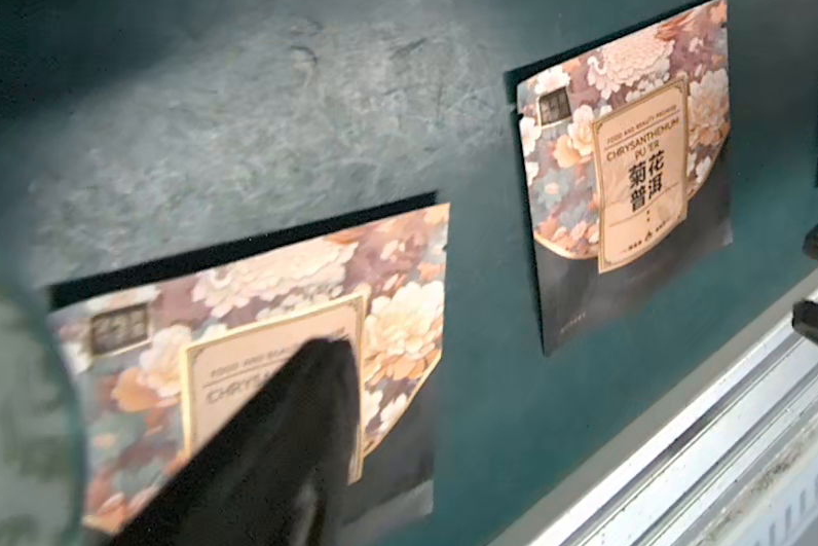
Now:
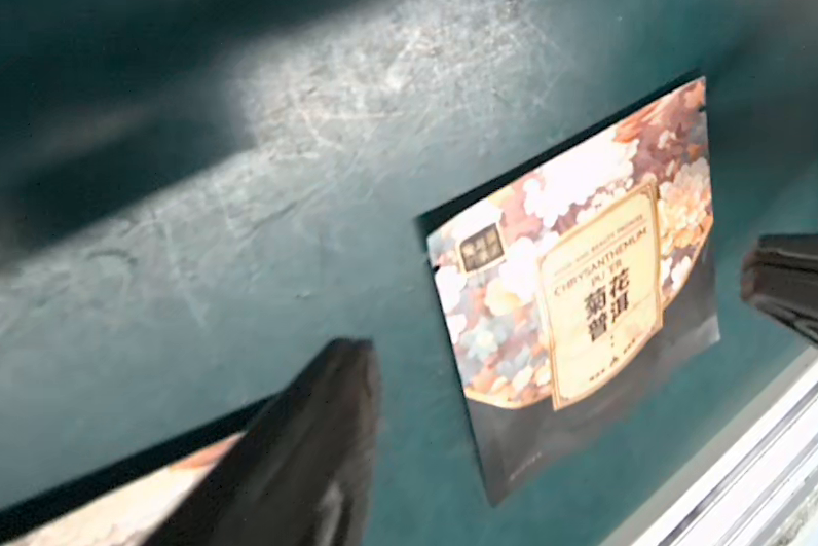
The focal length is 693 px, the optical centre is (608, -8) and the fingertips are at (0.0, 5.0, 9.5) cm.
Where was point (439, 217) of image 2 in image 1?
[524, 74]
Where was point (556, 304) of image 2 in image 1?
[607, 168]
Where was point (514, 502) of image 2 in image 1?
[562, 356]
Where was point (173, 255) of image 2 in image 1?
[341, 61]
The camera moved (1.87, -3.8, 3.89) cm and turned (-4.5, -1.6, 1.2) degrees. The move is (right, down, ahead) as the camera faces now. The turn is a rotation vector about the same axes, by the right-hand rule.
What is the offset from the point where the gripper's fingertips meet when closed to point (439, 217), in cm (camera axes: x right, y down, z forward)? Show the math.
Same point in image 1: (524, 74)
Lens distortion: small
With the camera's turn undone = (524, 74) rotated by (4.5, 1.6, -1.2) degrees = (545, 21)
Shift in y = 21 − 217 = -196 px
Pixels from centre = 21 − (-8) = 29 px
Depth = (focal length × move down − pixels from centre × move ahead) ÷ shift = (693 × (-3.8) − 29 × 3.89) ÷ (-196) = (-2633.4 − 112.81) ÷ (-196) = -2746.21 ÷ (-196) = 14.0 cm
Right of the camera ≈ -3.4 cm
Down from the camera ≈ 4.3 cm
Offset = (right, down, depth) − fingertips = (-3.4, 4.3, 14.0) − (0.0, 5.0, 9.5) = (-3.4, -0.7, 4.5) cm
Between the fingers? no
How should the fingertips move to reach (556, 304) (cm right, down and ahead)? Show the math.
Same point in image 1: (607, 168)
Lens distortion: small
With the camera's turn undone = (607, 168) rotated by (4.5, 1.6, -1.2) degrees = (629, 111)
Shift in y = 111 − 304 = -193 px
Pixels from centre = 111 − (-8) = 119 px
Depth = (focal length × move down − pixels from centre × move ahead) ÷ shift = (693 × (-3.8) − 119 × 3.89) ÷ (-193) = (-2633.4 − 462.91) ÷ (-193) = -3096.31 ÷ (-193) = 16.0 cm
Right of the camera ≈ -1.2 cm
Down from the camera ≈ 6.8 cm
Offset = (right, down, depth) − fingertips = (-1.2, 6.8, 16.0) − (0.0, 5.0, 9.5) = (-1.2, 1.8, 6.5) cm
Between the fingers? no
